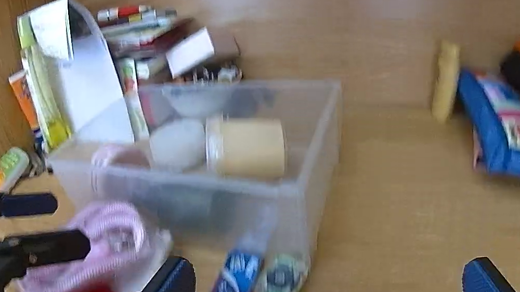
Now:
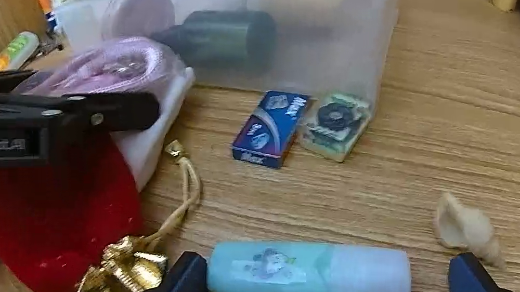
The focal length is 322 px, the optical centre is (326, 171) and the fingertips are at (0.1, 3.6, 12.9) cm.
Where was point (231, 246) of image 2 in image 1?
out of view
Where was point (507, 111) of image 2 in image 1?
[430, 242]
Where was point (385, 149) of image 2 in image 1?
out of view
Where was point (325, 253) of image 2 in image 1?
out of view
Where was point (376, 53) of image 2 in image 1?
[309, 218]
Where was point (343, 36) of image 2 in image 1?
[283, 207]
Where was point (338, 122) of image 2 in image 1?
[282, 281]
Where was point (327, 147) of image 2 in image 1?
out of view
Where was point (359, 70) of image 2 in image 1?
[296, 237]
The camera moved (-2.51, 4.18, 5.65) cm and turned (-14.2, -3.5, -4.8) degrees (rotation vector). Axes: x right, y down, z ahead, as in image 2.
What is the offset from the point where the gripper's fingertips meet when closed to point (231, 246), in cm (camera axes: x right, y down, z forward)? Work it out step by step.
In image 1: out of view, so can't triangulate
Estimated depth ≈ 11.2 cm
Right of the camera ≈ -3.5 cm
Down from the camera ≈ 2.7 cm
Offset = (right, down, depth) - fingertips = (-3.5, 2.7, 11.2) - (0.1, 3.6, 12.9) = (-3.6, -0.9, -1.7) cm
Is that point where the fingertips would close? maybe
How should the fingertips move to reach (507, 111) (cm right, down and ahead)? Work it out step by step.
In image 1: (430, 242)
Lens distortion: too large to triangulate
Estimated depth ≈ 18.2 cm
Right of the camera ≈ 11.7 cm
Down from the camera ≈ -3.9 cm
Offset = (right, down, depth) - fingertips = (11.7, -3.9, 18.2) - (0.1, 3.6, 12.9) = (11.6, -7.5, 5.3) cm
Is that point where the fingertips would close? no
